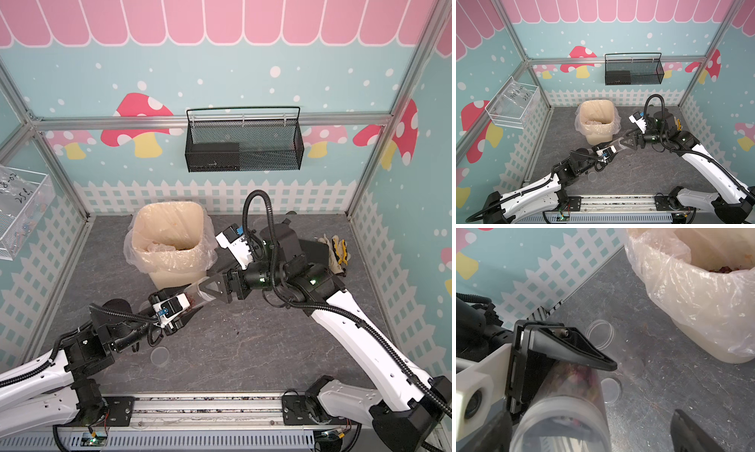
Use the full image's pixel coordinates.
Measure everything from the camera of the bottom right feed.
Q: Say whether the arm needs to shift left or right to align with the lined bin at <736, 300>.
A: right
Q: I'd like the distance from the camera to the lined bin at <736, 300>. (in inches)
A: roughly 6.5 inches
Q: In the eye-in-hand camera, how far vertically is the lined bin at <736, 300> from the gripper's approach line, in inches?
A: up by 1.0 inches
